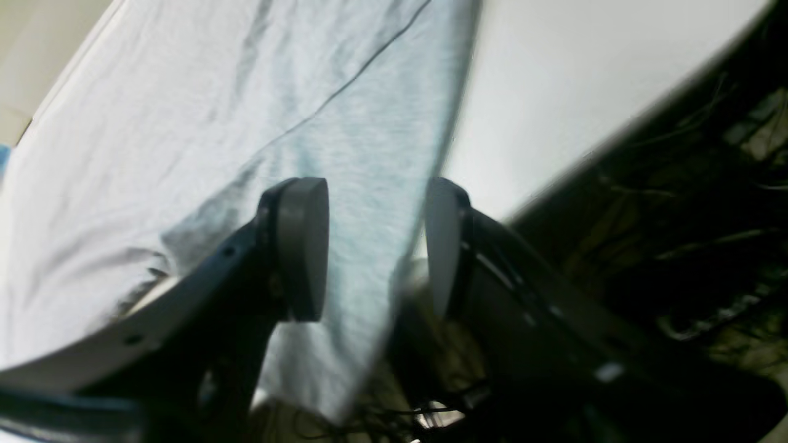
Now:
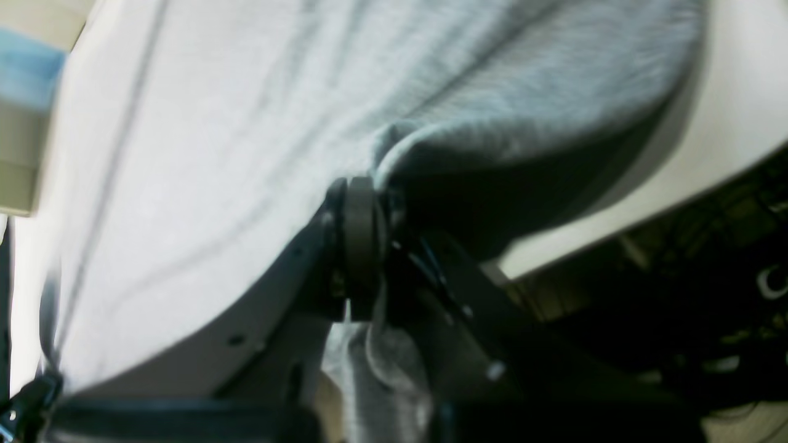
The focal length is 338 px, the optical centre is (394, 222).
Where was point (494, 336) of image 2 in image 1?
on the gripper
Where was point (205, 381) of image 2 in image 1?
on the gripper
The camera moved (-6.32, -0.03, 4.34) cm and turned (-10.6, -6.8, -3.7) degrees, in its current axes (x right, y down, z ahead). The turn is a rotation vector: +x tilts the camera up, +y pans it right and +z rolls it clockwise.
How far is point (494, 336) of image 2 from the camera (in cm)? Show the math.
In image 1: it moves with the camera, so can't triangulate
Estimated depth: about 5.9 cm
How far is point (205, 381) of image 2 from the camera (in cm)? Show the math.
In image 1: it moves with the camera, so can't triangulate
Estimated depth: about 4.8 cm
